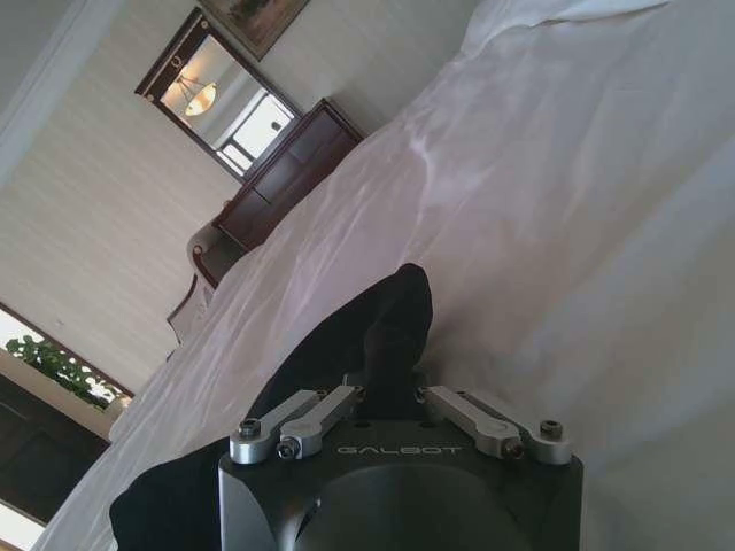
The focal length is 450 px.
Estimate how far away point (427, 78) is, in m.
3.172
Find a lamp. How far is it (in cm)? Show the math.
Location: (200, 94)
Endpoints: (184, 96), (216, 88)
Apparent size = √((216 - 184)² + (96 - 88)²) = 33 px
Real size ≈ 24.2 cm
Distance = focal length · real size / apparent size = 450 · 24.2 / 33 = 330.0 cm
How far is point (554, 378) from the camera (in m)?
0.185
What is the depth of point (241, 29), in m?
3.055
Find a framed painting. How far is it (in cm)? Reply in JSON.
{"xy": [256, 22], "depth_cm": 304.1}
